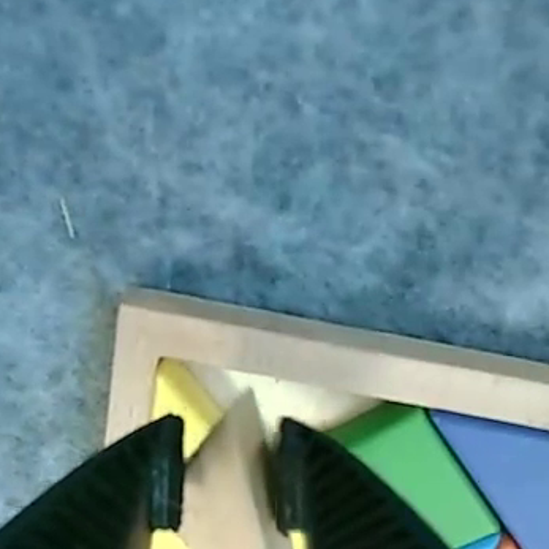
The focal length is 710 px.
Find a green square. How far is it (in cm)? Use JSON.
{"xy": [394, 439], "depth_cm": 14.0}
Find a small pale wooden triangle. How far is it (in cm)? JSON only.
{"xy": [222, 491], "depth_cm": 11.8}
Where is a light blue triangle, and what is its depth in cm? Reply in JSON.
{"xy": [486, 546], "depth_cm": 15.0}
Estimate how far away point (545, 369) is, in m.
0.138
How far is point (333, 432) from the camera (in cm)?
14.7
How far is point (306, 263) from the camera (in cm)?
13.5
